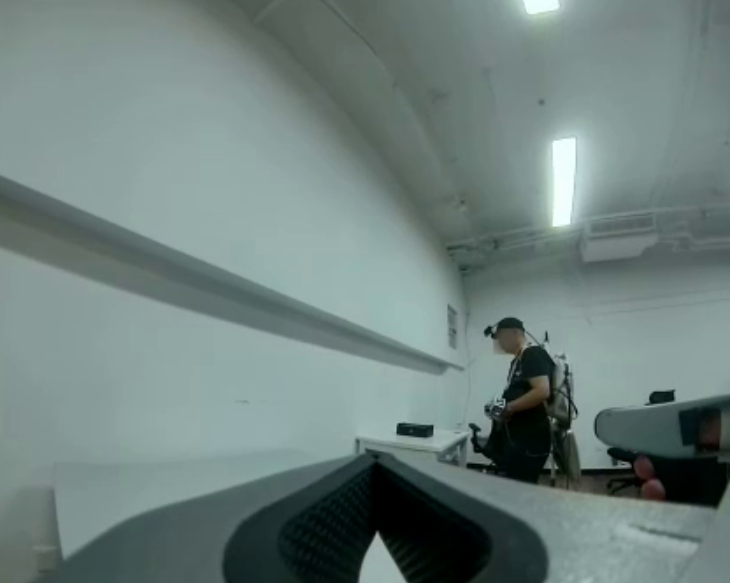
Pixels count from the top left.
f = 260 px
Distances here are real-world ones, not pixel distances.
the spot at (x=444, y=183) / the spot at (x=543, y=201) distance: 1.32 meters
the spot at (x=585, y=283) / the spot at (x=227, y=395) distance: 4.01 meters
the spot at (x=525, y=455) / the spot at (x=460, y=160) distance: 2.51 meters
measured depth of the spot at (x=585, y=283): 2.91 meters
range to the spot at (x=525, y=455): 1.14 meters
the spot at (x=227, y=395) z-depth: 0.94 meters
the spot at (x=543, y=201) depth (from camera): 2.69 meters
